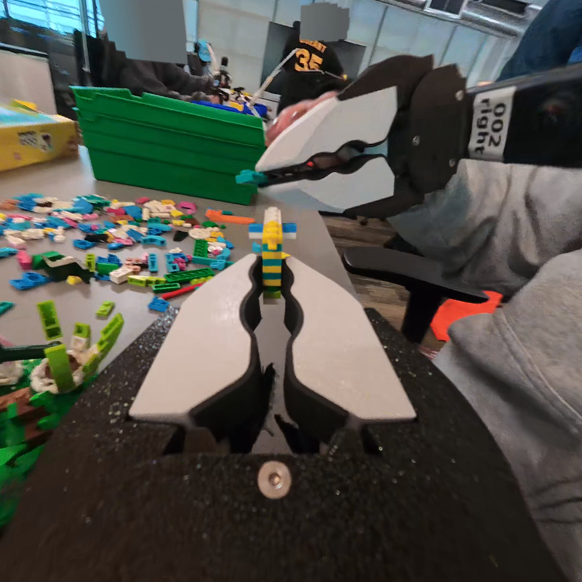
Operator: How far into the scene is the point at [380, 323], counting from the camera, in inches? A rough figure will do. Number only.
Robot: 4
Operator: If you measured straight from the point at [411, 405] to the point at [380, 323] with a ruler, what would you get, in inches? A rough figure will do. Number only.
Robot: 1
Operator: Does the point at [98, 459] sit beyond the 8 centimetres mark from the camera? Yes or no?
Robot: No.
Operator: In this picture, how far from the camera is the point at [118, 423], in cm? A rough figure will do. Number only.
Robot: 6
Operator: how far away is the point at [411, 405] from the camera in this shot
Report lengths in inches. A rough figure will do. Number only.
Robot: 3
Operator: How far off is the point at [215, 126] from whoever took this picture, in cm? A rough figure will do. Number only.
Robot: 42
